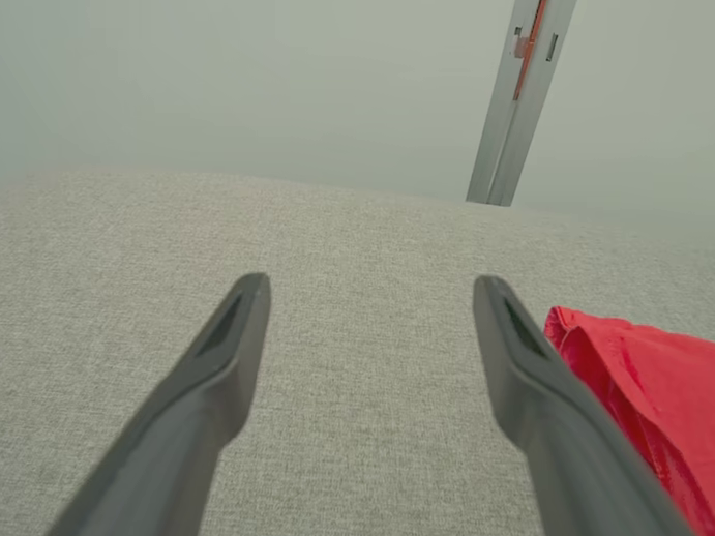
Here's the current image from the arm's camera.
**Question:** Quick check: how far is the point at (218, 132) from the point at (356, 424)?
1. 62.3 centimeters
2. 38.3 centimeters
3. 23.6 centimeters
**Answer:** 1. 62.3 centimeters

**Question:** Please tell me the depth of the point at (356, 424) as seen from the camera.
1. 13.6 centimeters
2. 23.7 centimeters
**Answer:** 2. 23.7 centimeters

**Question:** Depth to the point at (248, 455), please.
1. 21.9 centimeters
2. 13.2 centimeters
**Answer:** 1. 21.9 centimeters

**Question:** What depth would a depth sensor at the camera report for the point at (218, 132)?
1. 159.3 centimeters
2. 75.4 centimeters
3. 16.9 centimeters
4. 35.7 centimeters
**Answer:** 2. 75.4 centimeters

**Question:** hey which is further back, the point at (693, 471) or the point at (585, 117)
1. the point at (585, 117)
2. the point at (693, 471)
**Answer:** 1. the point at (585, 117)

**Question:** What's the as-the-crow-flies distance from the point at (674, 112) to the point at (504, 144)?
1. 24.5 centimeters
2. 52.7 centimeters
**Answer:** 1. 24.5 centimeters

**Question:** I want to know how far the point at (674, 112) is from the camera.
1. 36.6 centimeters
2. 72.0 centimeters
3. 141.7 centimeters
4. 18.6 centimeters
**Answer:** 2. 72.0 centimeters

**Question:** What's the camera's distance to the point at (504, 144)?
1. 75.6 centimeters
2. 52.6 centimeters
**Answer:** 1. 75.6 centimeters

